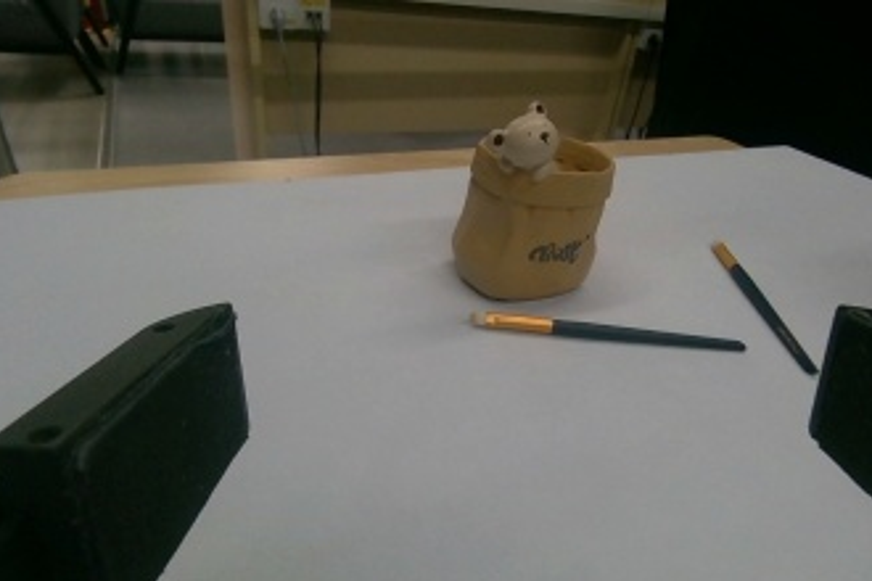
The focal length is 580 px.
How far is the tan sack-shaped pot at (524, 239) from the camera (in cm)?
32.1
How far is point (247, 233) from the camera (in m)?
0.36
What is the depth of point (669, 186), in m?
0.53
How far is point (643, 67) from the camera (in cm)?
188.4
